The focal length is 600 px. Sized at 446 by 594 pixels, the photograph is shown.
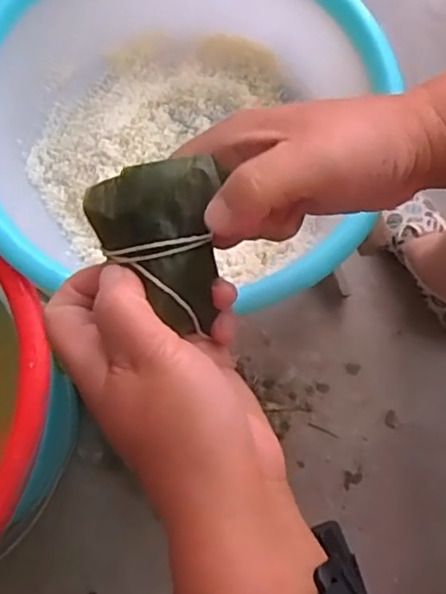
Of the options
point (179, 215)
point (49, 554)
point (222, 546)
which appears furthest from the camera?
point (49, 554)

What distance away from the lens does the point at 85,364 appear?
26.2 cm

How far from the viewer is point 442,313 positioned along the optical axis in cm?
75.6

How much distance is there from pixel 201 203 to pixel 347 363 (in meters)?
0.566

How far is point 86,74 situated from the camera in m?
0.600

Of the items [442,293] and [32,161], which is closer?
[32,161]

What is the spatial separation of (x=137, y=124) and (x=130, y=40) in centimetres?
10.2

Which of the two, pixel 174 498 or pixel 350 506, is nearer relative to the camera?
pixel 174 498

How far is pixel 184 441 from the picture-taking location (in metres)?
0.231

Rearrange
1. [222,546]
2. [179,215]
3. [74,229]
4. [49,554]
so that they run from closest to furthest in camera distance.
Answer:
[222,546], [179,215], [74,229], [49,554]

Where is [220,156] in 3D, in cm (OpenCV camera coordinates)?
(-0.1, -6.5, 27.5)

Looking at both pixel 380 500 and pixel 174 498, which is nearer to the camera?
pixel 174 498

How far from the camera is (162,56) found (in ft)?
2.022

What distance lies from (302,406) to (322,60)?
16.65 inches

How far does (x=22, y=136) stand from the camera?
1.854 ft

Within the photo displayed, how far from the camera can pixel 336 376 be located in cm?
78.6

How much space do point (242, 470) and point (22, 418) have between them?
26.8 cm

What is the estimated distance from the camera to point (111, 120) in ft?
1.872

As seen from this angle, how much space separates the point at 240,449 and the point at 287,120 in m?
0.142

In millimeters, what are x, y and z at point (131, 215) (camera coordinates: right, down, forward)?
(-40, -36, 264)

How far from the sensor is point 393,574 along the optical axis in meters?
0.716

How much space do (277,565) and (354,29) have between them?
0.456 metres

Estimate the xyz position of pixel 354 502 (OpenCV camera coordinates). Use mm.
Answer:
(163, 253, 750)
